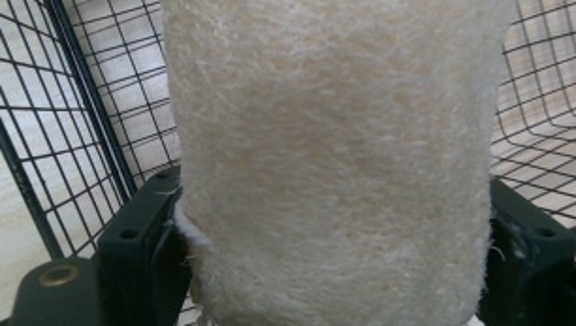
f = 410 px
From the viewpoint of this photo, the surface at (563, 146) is 21.6 cm away.
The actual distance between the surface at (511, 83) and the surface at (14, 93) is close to 22.9 cm.
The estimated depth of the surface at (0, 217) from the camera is 16.7 cm.
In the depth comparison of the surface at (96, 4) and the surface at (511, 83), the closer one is the surface at (96, 4).
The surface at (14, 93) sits 16.3 cm from the camera.
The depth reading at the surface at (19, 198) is 16.8 cm.
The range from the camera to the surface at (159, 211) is 7.7 cm.
